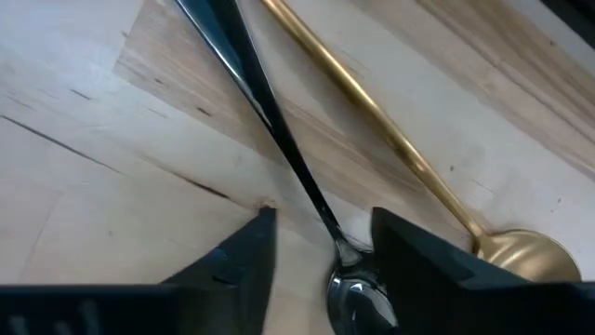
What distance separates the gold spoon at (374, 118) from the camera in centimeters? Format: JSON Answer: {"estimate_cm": 10.4}
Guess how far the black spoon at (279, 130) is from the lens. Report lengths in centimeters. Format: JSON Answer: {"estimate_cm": 10.1}
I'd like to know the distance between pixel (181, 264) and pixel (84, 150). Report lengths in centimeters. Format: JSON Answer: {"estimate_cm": 5.0}
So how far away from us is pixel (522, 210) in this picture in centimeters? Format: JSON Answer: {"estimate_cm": 12.5}
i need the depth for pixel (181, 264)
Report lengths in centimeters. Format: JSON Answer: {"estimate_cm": 10.9}
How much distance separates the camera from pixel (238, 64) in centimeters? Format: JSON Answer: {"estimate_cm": 9.4}
